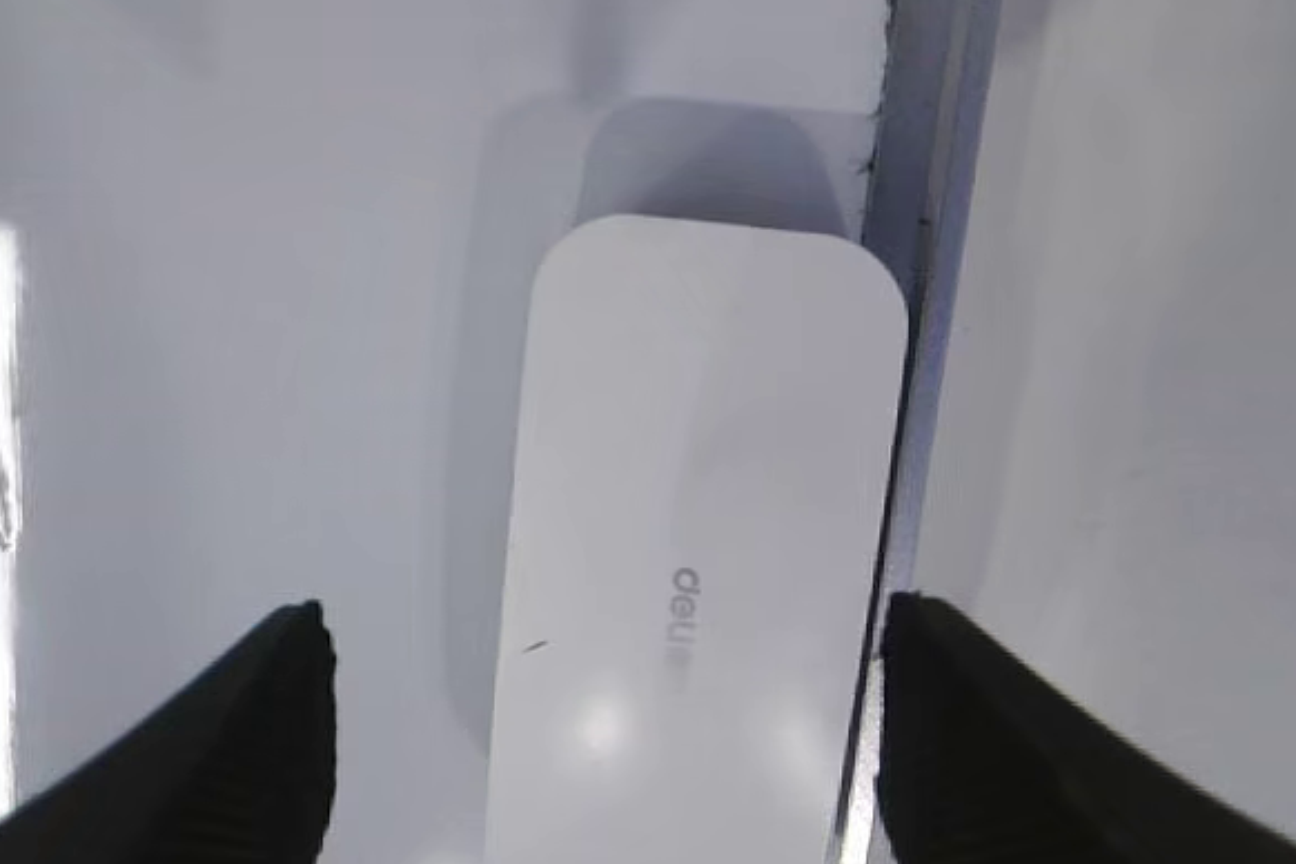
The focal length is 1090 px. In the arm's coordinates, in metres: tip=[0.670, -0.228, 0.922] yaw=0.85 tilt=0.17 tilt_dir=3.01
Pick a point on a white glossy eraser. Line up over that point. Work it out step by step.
White glossy eraser: pixel (709, 397)
Where the gripper would land: (635, 469)
Gap right in the picture: about 0.013 m
Gap up in the picture: about 0.013 m
Picture right, in the arm's axes = (cos(yaw), sin(yaw)) = (cos(0.85), sin(0.85)) = (0.660, 0.751)
Picture up, in the arm's axes = (-sin(yaw), cos(yaw)) = (-0.751, 0.660)
Move = gap right * picture right + gap up * picture up = 0.013 * (0.660, 0.751) + 0.013 * (-0.751, 0.660) = (-0.001, 0.018) m
Target = tip + move = (0.670, -0.228) + (-0.001, 0.018) = (0.669, -0.210) m
Distance to move = sqrt((-0.001)^2 + 0.018^2) = 0.018 m
Lined up before moving (within 0.02 m)? 0.018 < 0.02, so yes
